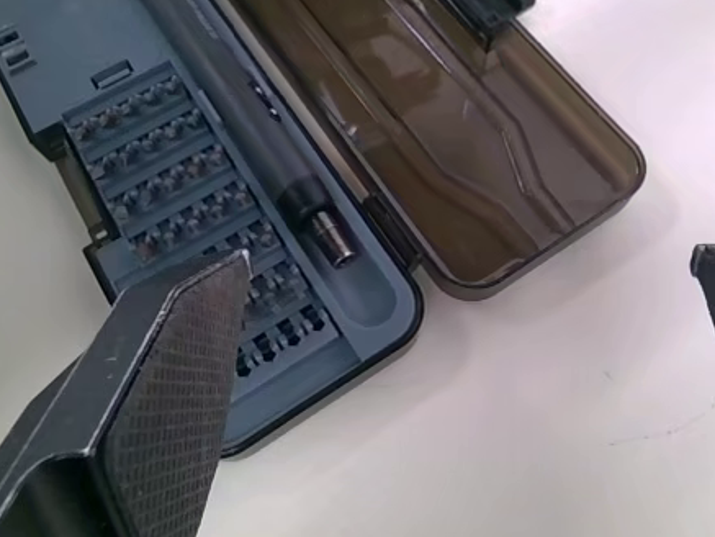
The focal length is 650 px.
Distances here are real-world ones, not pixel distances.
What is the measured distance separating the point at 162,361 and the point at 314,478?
0.13m

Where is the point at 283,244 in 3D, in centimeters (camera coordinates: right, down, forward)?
(-2.3, -0.8, 20.8)

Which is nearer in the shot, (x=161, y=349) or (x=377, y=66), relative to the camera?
(x=161, y=349)

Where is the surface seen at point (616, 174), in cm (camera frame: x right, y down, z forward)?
(8.8, -3.2, 21.4)

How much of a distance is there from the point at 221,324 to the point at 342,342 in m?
0.11

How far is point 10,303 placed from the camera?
0.21 m

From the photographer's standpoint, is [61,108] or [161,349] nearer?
[161,349]

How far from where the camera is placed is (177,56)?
23.5cm

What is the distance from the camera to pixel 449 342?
0.20 meters

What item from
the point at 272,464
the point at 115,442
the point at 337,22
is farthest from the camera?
the point at 337,22

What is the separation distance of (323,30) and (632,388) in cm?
17.0

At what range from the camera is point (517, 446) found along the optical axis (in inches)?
7.53

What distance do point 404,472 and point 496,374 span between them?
0.04m

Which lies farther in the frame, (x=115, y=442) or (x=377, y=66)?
(x=377, y=66)

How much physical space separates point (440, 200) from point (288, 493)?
0.10 metres

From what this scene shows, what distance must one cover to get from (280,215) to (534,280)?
85 millimetres

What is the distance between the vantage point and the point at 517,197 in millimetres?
217

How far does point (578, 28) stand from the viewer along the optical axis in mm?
249

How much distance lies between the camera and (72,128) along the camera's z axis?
8.85 inches

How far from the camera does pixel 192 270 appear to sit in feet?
0.28

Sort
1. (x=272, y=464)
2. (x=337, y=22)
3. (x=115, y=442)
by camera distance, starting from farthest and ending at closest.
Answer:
(x=337, y=22)
(x=272, y=464)
(x=115, y=442)

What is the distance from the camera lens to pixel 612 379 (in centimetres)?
19.6

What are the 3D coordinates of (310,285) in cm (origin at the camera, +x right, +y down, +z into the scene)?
(-1.5, 0.5, 20.3)
